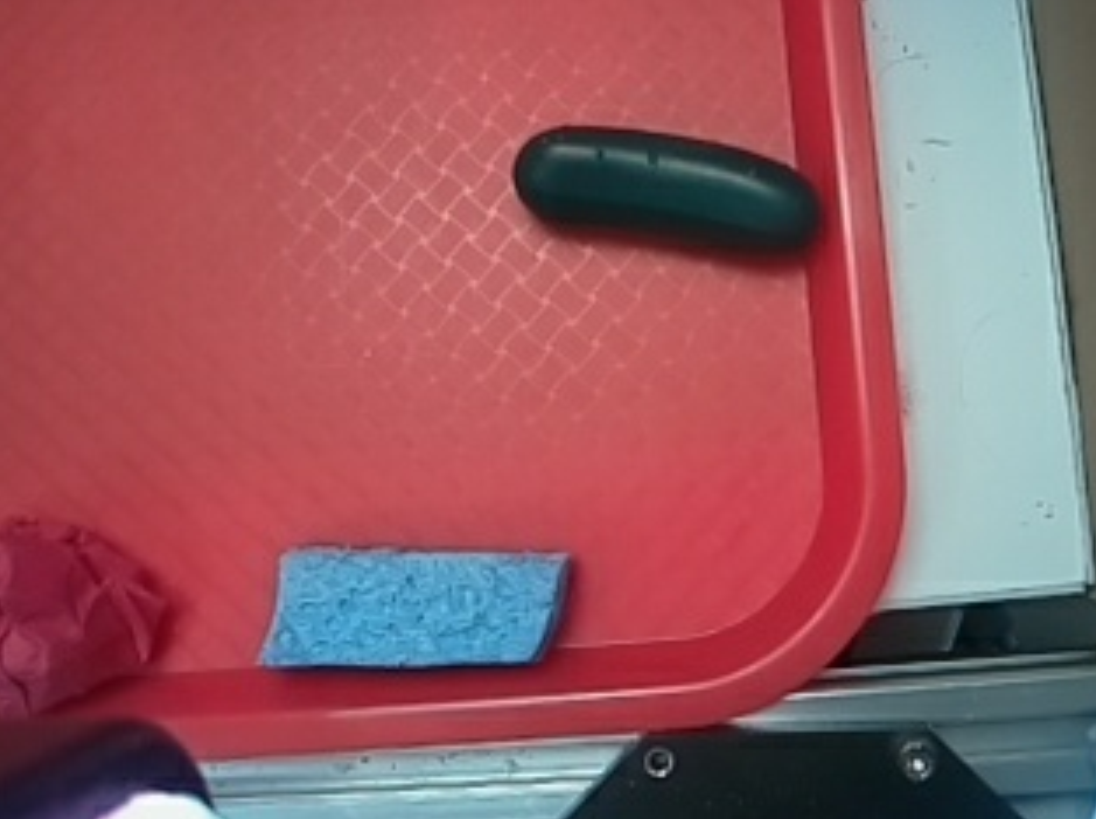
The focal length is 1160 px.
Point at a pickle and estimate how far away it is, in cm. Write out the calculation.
Location: (667, 187)
Edges: (517, 165), (821, 213)
Apparent size = √((821 - 517)² + (213 - 165)²) = 308 px
Actual size ≈ 7.3 cm
Depth = focal length × actual size / apparent size = 1160 × 7.3 / 308 = 27.5 cm
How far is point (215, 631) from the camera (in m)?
0.29
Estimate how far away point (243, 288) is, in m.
0.29
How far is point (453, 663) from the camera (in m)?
0.27
